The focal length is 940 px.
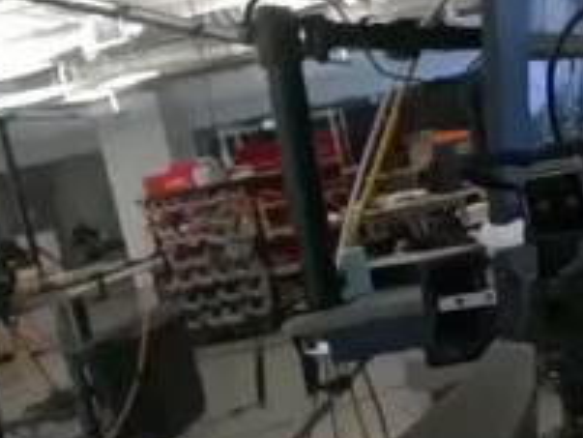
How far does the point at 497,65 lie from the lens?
1.047 meters

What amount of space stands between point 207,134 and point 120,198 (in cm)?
61.2

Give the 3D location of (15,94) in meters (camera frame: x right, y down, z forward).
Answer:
(-1.486, -0.701, 5.772)

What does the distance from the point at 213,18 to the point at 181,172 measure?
2.981 ft

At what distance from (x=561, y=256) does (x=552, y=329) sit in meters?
0.061

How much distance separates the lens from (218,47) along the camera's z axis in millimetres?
5725

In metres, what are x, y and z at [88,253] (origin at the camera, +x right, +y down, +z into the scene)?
(-1.102, 0.197, 5.755)

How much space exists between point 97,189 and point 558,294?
17.315ft

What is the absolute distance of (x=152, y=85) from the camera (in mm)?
5779

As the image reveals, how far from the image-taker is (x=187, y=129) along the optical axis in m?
5.782

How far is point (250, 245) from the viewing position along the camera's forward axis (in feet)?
18.844

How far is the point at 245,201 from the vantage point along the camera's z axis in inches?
226.45

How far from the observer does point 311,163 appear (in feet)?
4.080

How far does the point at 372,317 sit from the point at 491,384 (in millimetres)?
1105

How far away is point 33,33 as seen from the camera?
5.738 meters

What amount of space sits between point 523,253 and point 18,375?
496.4 centimetres

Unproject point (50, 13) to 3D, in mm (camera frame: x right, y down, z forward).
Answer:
(-1293, -1155, 5714)

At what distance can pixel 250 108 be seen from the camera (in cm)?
576.2
